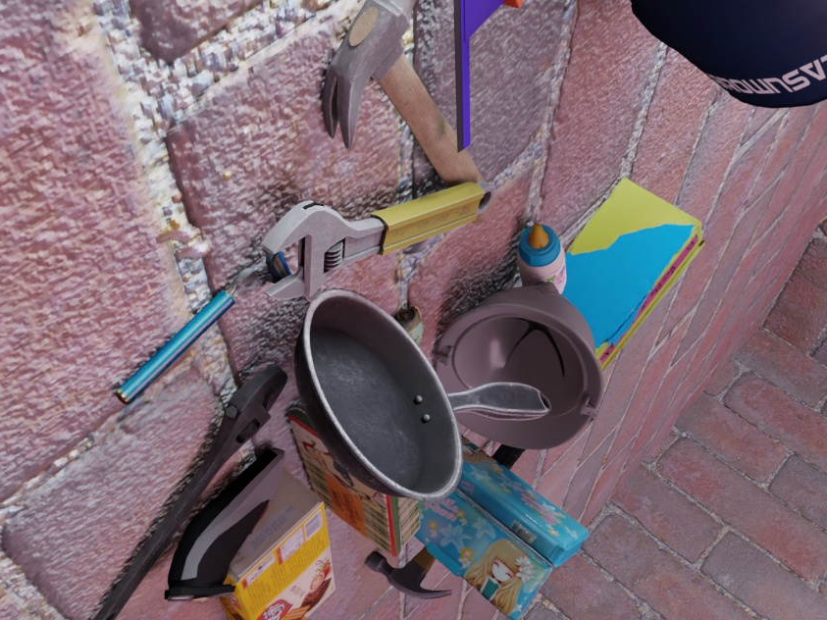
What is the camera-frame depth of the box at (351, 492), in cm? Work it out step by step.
Edges: (286, 418), (418, 526)
Actual size across the line of sight ≈ 16.3 cm
Apparent size = √((418 − 286)² + (526 − 418)²) = 171 px
Focal length ≈ 900 px
Depth = focal length × actual size / apparent size = 900 × 16.3 / 171 = 85.8 cm
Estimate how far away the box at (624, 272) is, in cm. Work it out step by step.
Edges: (699, 220), (596, 351)
Actual size across the line of sight ≈ 20.8 cm
Apparent size = √((699 − 596)² + (351 − 220)²) = 167 px
Depth = focal length × actual size / apparent size = 900 × 20.8 / 167 = 112.1 cm
